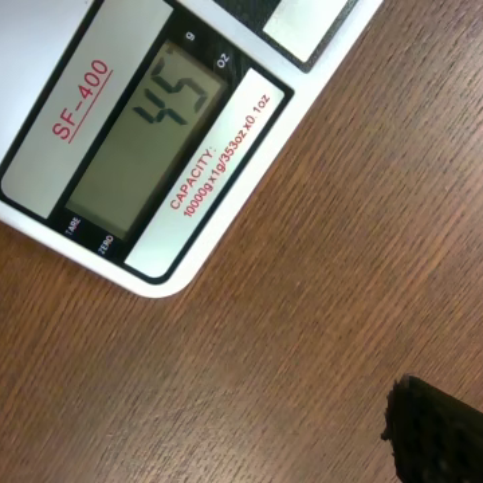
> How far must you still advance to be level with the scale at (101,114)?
~4.7 cm.
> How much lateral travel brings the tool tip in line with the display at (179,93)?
0.3 cm left.
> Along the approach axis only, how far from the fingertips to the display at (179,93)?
~5.1 cm.
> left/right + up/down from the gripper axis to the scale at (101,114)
2.3 cm left; 5.2 cm up.
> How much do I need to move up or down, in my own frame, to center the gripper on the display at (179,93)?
5.7 cm up.
